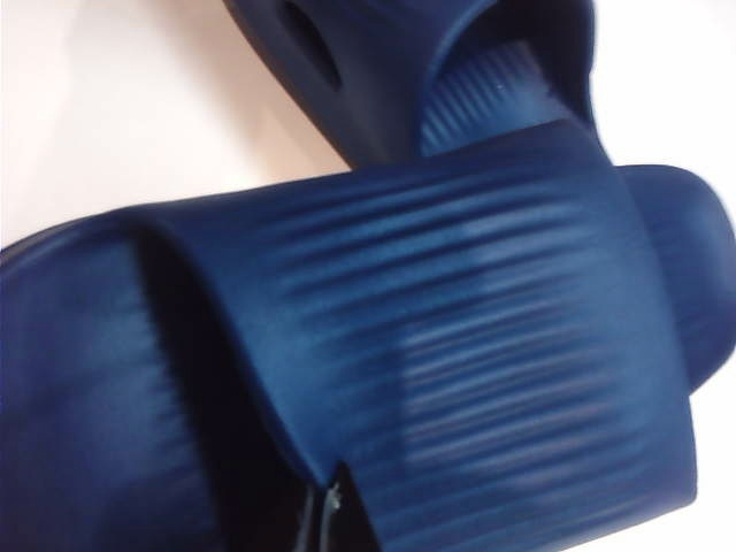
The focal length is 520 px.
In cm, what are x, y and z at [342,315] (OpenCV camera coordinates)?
(-0.6, 0.7, 9.0)

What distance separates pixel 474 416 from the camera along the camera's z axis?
3.71 inches

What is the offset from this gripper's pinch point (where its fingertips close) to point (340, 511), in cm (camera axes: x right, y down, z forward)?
(0.4, 0.0, -1.3)

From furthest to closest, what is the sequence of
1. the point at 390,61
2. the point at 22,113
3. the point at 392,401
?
the point at 22,113 > the point at 390,61 > the point at 392,401

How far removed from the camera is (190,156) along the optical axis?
0.241 meters

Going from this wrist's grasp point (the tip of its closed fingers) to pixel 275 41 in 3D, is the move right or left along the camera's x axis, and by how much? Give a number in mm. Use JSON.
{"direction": "left", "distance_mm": 32}

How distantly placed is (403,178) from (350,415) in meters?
0.046

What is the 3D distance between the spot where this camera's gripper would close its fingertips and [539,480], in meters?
0.039

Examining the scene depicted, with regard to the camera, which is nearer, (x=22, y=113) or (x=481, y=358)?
(x=481, y=358)

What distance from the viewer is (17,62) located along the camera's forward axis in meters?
0.239

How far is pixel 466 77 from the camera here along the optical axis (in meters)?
0.196

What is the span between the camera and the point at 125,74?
0.246 meters

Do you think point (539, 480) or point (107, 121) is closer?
point (539, 480)

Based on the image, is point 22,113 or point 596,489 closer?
point 596,489

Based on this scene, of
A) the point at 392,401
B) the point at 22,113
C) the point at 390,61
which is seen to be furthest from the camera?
the point at 22,113

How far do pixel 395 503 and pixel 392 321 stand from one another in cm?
3.1

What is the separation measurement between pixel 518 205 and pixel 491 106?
0.107 m

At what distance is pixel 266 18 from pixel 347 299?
16.9 cm

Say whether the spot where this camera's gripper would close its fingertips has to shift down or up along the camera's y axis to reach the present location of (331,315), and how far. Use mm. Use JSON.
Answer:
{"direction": "up", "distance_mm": 30}

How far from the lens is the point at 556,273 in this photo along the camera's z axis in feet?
0.339

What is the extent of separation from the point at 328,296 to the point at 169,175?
17.7cm

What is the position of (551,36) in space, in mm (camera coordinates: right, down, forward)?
(66, -89, 197)

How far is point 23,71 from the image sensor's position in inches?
9.37

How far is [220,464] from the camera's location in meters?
0.096

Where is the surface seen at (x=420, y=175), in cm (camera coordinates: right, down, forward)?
(0.9, -2.0, 10.4)

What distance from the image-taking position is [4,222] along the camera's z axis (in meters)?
0.220

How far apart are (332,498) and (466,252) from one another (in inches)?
1.92
